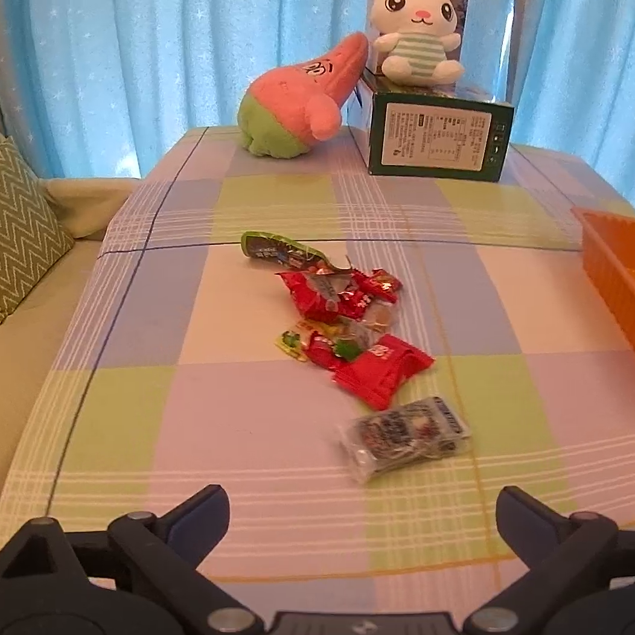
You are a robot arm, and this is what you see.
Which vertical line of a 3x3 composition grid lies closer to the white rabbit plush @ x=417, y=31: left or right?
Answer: right
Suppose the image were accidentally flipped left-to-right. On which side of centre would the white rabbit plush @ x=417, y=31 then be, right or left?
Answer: left
